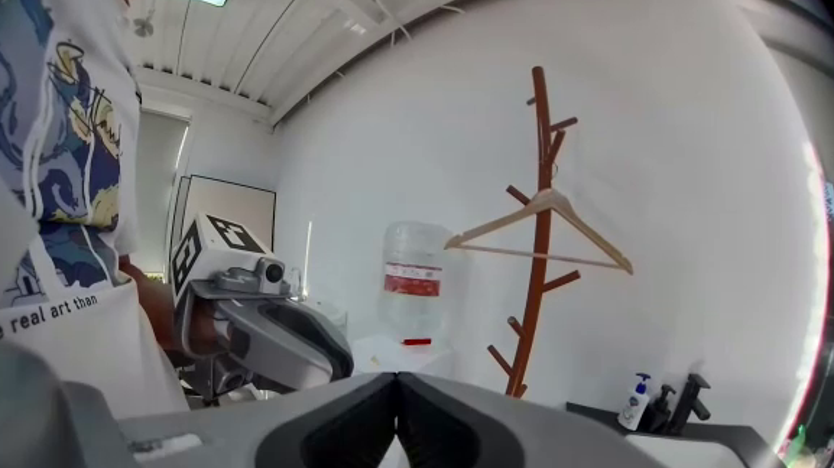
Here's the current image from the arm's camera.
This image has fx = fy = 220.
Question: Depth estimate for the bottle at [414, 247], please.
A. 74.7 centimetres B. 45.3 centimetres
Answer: A.

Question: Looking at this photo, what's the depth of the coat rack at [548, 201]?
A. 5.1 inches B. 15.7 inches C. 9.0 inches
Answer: B.

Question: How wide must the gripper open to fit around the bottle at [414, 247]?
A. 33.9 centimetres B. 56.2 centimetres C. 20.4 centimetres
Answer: C.

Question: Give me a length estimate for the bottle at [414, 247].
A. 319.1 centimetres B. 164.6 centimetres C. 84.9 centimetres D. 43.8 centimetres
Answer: D.

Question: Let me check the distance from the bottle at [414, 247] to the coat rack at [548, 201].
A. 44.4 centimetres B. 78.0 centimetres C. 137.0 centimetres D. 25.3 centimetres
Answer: A.

